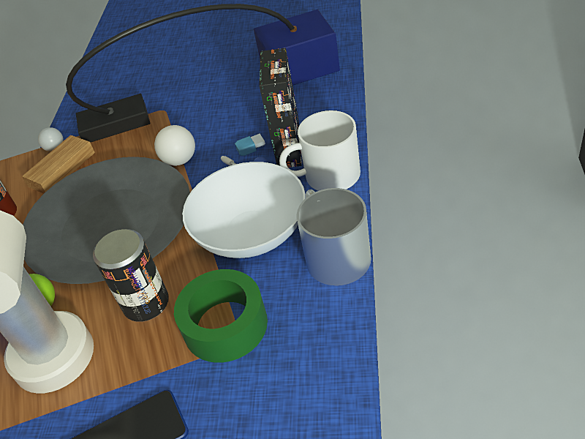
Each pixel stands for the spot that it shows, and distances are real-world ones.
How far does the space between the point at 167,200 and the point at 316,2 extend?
2.068 feet

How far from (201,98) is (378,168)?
104.0 centimetres

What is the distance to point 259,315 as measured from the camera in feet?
2.763

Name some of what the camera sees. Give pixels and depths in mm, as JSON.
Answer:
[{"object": "plate", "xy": [102, 211], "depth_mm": 1071}, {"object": "mug", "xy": [334, 220], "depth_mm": 941}]

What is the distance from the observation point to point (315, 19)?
1232mm

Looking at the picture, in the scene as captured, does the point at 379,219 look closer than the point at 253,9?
No

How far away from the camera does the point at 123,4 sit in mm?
1569

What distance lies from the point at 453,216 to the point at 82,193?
1.221m

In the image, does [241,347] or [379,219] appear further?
[379,219]

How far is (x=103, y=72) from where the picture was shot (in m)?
1.372

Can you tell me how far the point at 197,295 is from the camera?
0.878 m

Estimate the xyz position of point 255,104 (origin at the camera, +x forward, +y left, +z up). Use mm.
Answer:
(1217, 67, 208)

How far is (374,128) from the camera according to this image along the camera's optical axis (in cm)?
233.6

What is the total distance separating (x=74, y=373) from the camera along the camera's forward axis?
0.852 meters

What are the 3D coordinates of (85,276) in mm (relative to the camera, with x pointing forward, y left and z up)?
(961, 296, -81)

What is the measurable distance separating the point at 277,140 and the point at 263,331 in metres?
0.324

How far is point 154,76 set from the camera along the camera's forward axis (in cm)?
133.3

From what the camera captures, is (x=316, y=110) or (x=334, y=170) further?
(x=316, y=110)
